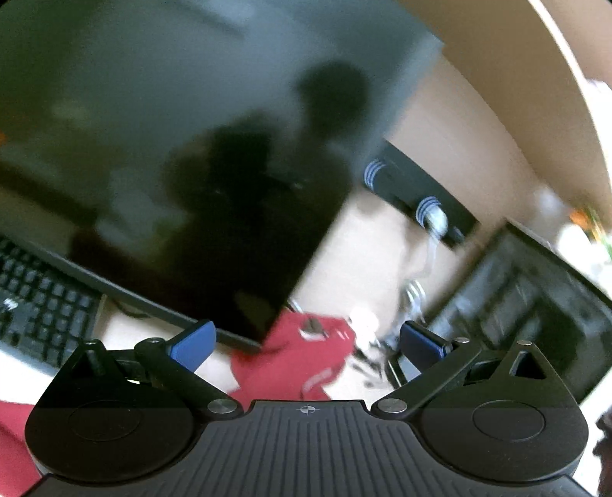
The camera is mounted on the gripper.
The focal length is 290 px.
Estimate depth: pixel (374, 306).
approx. 23.5 inches
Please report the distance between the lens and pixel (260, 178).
approx. 10.0 inches
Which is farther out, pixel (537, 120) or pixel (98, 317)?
pixel (537, 120)
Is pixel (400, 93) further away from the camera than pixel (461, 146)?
nope
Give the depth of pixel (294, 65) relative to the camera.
approx. 8.7 inches
